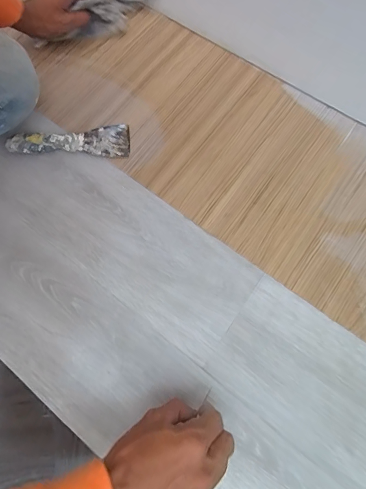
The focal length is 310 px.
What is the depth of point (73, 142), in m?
0.484
